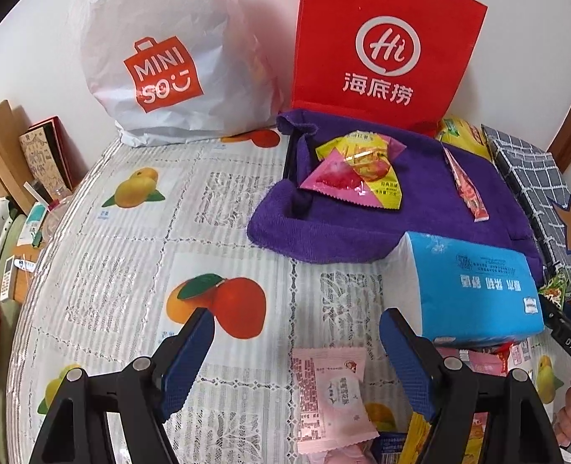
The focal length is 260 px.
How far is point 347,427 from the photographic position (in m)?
0.128

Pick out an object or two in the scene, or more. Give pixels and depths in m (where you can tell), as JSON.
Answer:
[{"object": "purple towel", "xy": [343, 225]}, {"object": "thin red packet", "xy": [467, 187], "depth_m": 0.289}, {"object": "pink packet", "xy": [331, 397], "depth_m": 0.143}, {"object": "white plastic bag", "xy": [163, 57], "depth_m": 0.221}, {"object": "blue tissue pack", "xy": [473, 288], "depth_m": 0.150}, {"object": "red paper bag", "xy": [385, 36], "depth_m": 0.229}]

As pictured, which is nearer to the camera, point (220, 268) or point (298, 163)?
point (220, 268)

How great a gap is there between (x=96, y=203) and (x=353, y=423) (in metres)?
0.343

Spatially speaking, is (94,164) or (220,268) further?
(94,164)

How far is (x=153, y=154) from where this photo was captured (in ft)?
1.019

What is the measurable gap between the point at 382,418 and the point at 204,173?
0.302m

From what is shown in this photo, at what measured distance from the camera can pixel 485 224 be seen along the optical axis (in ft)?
0.887

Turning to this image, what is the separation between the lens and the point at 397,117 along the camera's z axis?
1.040 feet

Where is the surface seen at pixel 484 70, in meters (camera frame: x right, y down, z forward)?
(0.368, -0.313, 0.303)

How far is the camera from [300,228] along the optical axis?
20.4 centimetres

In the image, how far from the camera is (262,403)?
0.152m

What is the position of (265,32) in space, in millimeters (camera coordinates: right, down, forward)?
(-36, -315, 317)

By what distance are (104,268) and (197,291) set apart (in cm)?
10.5

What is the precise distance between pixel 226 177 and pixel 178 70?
0.478ft

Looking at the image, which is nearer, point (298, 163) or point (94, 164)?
point (298, 163)

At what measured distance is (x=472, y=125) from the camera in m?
0.368

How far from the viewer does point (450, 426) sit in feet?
0.136
